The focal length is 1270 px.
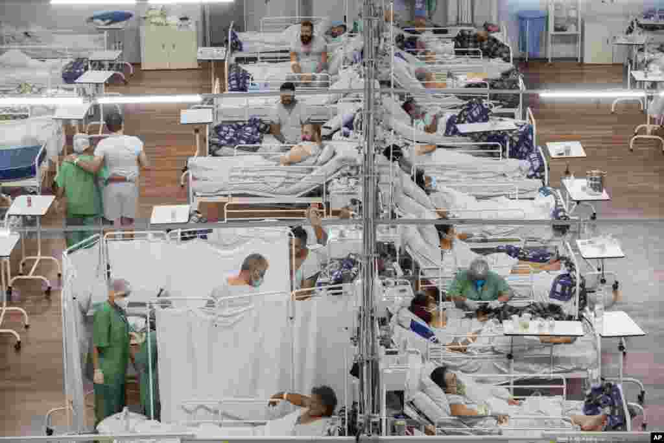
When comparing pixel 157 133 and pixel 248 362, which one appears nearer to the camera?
pixel 248 362

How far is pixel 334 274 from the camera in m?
8.70

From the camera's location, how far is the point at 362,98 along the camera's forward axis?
12359 mm

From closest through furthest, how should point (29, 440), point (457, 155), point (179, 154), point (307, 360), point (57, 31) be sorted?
point (29, 440)
point (307, 360)
point (457, 155)
point (179, 154)
point (57, 31)

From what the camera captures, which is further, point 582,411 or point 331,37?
point 331,37

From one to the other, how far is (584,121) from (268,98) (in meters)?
4.32

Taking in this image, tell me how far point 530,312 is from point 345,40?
6771 millimetres

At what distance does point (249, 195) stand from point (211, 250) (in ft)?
7.54

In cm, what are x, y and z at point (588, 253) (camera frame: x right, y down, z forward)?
(192, 24, 954)

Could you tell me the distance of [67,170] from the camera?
995cm

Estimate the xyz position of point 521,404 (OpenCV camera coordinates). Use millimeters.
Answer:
(1198, 1155, 8031)

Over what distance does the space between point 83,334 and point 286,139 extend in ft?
15.1

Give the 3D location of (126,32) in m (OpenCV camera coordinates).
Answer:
(-2.89, -2.66, 17.84)

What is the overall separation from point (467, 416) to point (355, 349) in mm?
1030

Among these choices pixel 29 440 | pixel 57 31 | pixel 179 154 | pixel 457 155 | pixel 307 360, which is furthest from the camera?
pixel 57 31

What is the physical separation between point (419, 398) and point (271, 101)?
5653mm

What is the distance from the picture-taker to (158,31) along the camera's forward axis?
17438mm

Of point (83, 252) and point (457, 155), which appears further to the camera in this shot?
point (457, 155)

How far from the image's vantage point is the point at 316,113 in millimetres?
12875

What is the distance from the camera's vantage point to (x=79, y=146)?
9.89 m

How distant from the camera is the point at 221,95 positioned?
9.09 metres

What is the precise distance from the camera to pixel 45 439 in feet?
17.7

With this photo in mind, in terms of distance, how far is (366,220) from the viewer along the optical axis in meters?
6.97
